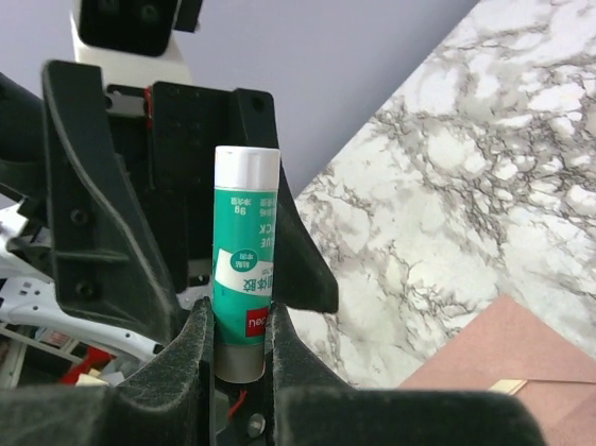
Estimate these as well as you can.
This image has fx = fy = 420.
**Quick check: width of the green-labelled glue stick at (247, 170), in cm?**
1.8 centimetres.

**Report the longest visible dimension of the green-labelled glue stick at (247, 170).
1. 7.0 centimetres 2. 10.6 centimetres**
1.

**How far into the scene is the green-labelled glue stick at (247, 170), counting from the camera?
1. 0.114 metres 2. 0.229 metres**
1.

